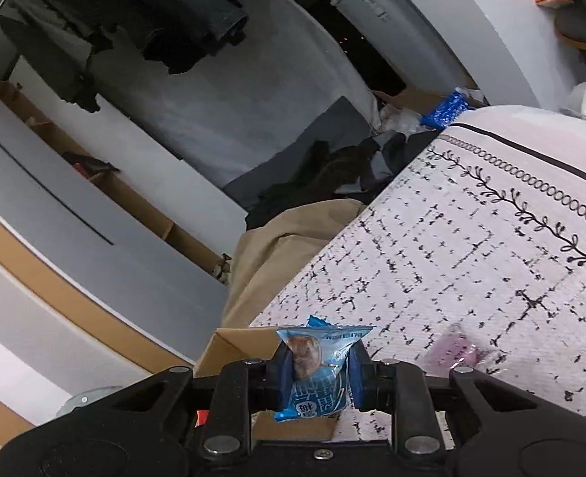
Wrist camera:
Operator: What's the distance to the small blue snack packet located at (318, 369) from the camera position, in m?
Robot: 0.12 metres
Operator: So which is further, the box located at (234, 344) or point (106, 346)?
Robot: point (106, 346)
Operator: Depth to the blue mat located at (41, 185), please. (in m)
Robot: I can't find the blue mat in this picture.
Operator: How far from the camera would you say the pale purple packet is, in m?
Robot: 0.22 metres
